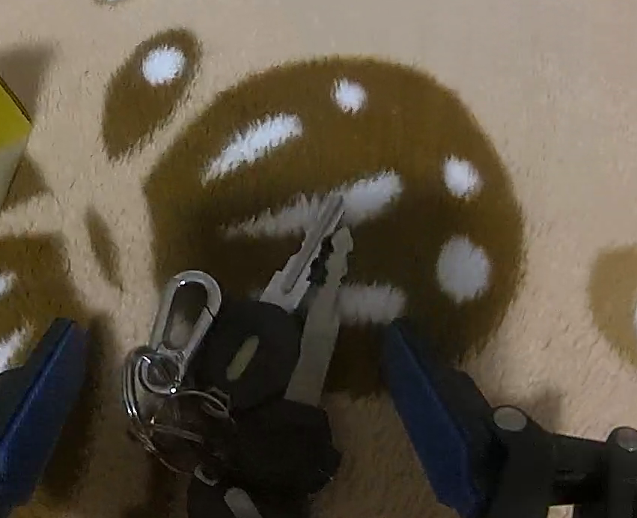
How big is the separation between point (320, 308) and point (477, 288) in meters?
0.045

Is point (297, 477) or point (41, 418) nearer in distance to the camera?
point (41, 418)

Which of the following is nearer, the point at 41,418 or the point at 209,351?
the point at 41,418

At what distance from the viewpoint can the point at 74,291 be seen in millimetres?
127

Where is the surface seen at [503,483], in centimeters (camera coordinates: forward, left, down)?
(6.6, -3.2, 3.7)

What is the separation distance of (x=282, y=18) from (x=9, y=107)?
11.2cm

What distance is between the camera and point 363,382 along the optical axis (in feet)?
0.390

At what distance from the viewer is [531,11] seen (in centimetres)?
17.0

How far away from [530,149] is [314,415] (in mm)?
108

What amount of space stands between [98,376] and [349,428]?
0.232 ft

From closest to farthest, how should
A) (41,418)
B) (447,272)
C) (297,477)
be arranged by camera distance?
(41,418)
(297,477)
(447,272)

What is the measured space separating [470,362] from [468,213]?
1.73 inches

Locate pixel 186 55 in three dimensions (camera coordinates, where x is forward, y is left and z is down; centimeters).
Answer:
(15.8, 4.8, -7.7)

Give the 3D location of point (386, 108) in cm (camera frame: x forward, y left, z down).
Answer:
(14.8, -2.4, -5.0)

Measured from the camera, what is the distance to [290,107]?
0.148 m

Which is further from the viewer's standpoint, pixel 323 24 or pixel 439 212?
pixel 323 24

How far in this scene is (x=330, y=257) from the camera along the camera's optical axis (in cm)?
12.9

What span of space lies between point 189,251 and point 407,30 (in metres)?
0.118

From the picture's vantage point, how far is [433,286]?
0.127 meters

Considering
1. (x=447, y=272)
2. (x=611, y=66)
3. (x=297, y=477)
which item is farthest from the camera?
(x=611, y=66)

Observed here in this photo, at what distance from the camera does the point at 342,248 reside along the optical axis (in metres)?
0.130

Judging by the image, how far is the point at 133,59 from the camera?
15.8cm

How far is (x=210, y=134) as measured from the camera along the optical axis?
145mm
